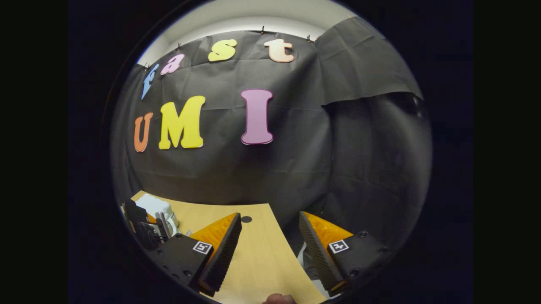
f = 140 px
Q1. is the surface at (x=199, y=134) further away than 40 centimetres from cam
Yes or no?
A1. yes

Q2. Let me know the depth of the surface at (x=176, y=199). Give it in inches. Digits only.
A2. 27.9

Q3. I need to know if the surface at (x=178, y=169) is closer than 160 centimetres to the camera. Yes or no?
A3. yes

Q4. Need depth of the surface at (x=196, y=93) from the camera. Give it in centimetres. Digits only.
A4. 60.6

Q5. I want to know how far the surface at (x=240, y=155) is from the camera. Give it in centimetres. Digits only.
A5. 71.6

